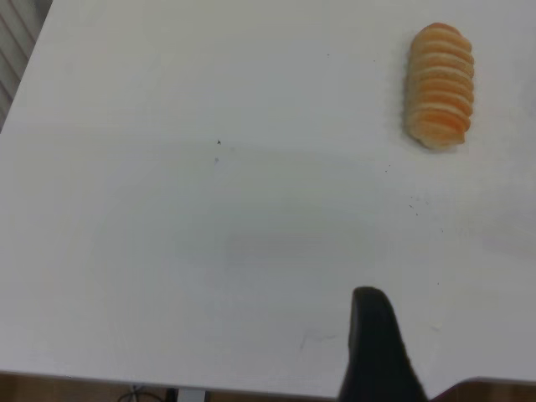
### Any idea how wide the bread is? Report lengths in centimetres.
6.2 cm

### Work out how far the bread is from the camera's viewpoint. Report lengths in centimetres.
48.7 cm

